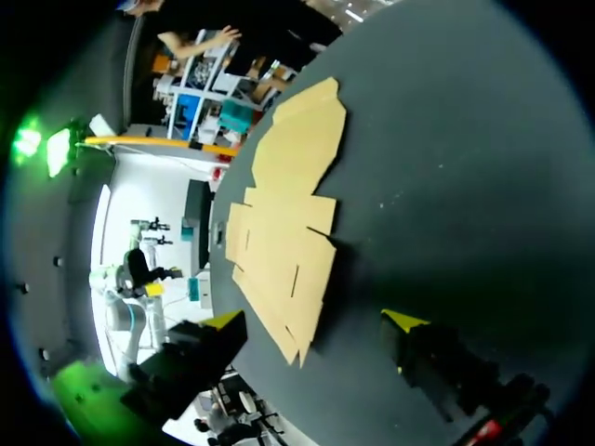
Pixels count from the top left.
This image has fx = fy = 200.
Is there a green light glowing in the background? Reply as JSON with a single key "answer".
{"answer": "yes"}
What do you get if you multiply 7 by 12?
84
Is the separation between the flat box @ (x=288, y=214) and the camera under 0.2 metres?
No
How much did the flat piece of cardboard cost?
The photo can't tell.
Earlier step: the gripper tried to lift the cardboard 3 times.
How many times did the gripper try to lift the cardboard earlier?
3 times
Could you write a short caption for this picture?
An unfolded cardboard box lies on a dark table in front of a robot's gripper.
